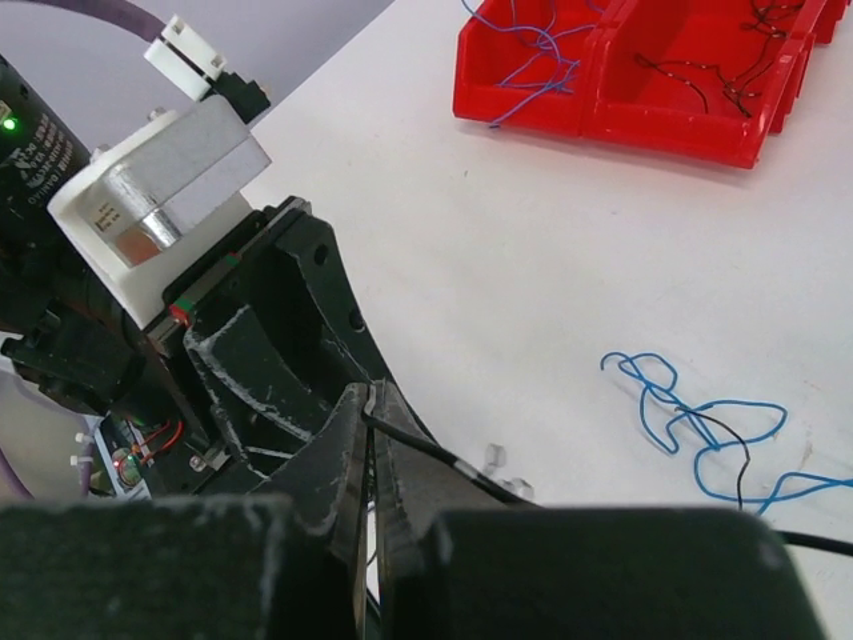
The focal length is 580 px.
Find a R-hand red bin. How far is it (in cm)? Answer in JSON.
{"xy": [692, 66], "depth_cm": 45.2}
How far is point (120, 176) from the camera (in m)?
0.147
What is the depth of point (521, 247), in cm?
44.0
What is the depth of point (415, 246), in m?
0.484
